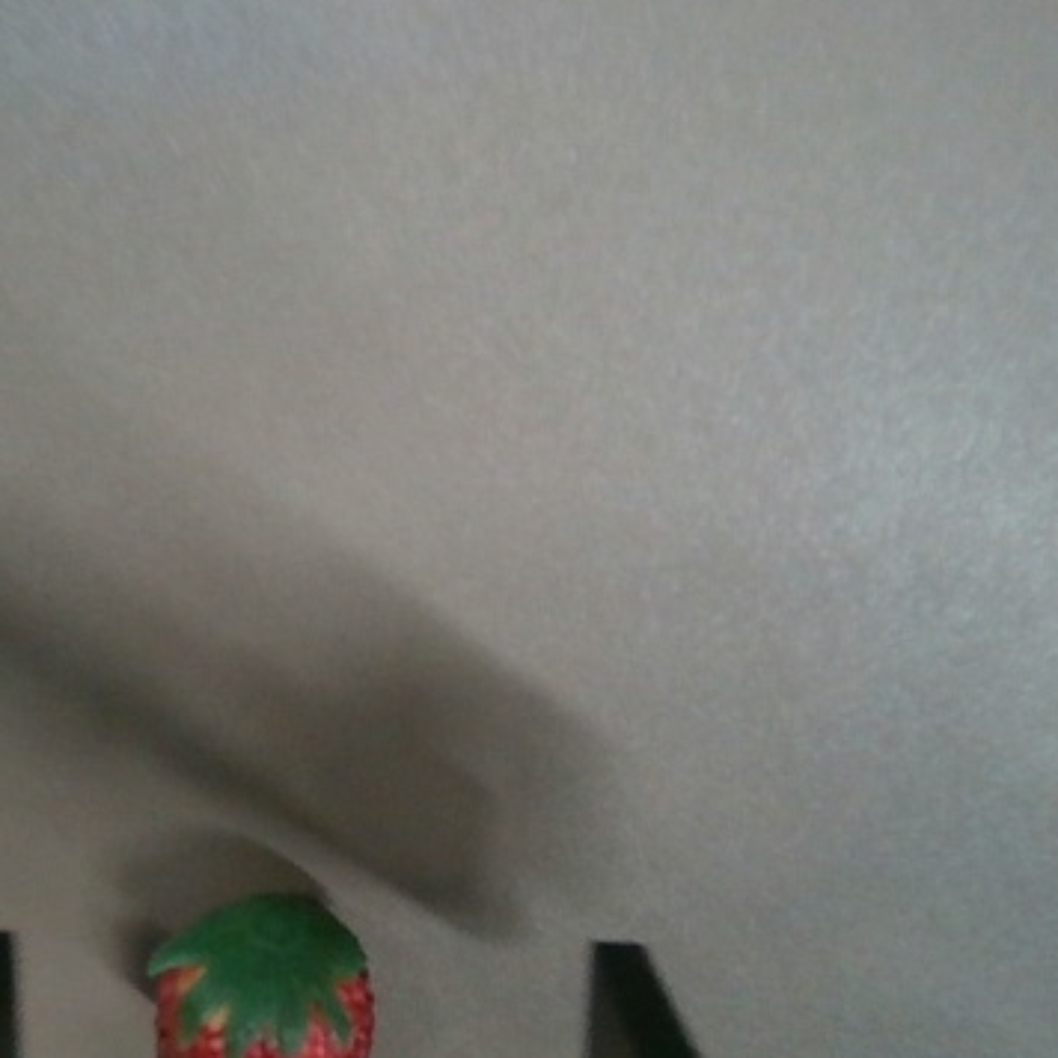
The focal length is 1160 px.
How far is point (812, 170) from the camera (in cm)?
14.1
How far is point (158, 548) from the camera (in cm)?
15.6
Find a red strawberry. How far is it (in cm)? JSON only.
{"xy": [263, 991], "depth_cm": 15.3}
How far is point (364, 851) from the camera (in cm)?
16.6
